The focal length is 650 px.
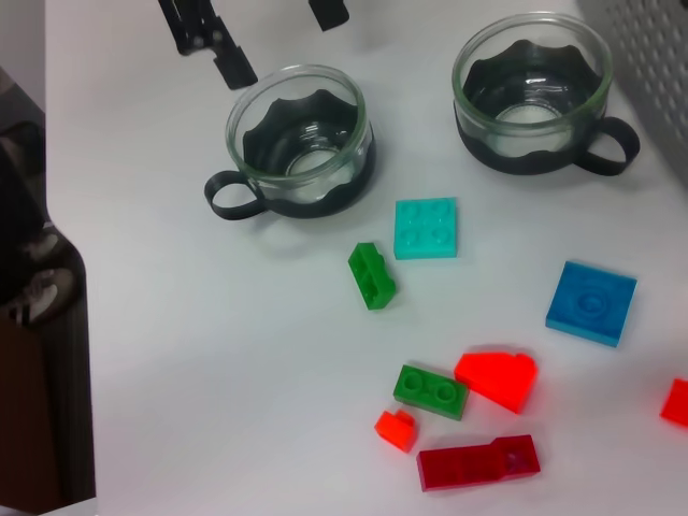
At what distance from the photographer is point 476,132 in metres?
0.329

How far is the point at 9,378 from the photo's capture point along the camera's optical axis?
112.9 centimetres

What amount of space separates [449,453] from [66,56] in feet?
1.313

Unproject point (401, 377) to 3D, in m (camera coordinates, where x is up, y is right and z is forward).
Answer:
(-0.055, 0.024, 0.304)

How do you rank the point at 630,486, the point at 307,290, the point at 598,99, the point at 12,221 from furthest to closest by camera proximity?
the point at 12,221 > the point at 307,290 > the point at 598,99 > the point at 630,486

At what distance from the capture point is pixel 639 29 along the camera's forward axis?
308 mm

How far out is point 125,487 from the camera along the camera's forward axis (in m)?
0.320

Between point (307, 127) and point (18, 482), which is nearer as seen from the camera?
point (307, 127)

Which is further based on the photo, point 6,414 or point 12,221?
point 12,221

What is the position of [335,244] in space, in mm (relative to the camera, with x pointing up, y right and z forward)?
(9, -8, 357)

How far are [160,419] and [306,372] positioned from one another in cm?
7.9

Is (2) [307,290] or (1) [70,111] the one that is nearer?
(2) [307,290]

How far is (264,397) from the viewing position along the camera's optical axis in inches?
12.82

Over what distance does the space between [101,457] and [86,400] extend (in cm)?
98.4

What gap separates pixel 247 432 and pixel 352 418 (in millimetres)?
52

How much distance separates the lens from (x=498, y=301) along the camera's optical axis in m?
0.321

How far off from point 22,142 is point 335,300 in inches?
57.23

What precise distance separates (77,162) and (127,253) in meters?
0.088

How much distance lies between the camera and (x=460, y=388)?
295 mm

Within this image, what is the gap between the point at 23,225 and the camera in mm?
1394

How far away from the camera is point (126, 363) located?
35.3 cm

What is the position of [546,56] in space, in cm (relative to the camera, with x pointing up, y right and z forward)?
(11.0, 10.5, 35.2)

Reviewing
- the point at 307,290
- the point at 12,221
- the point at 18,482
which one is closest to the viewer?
the point at 307,290
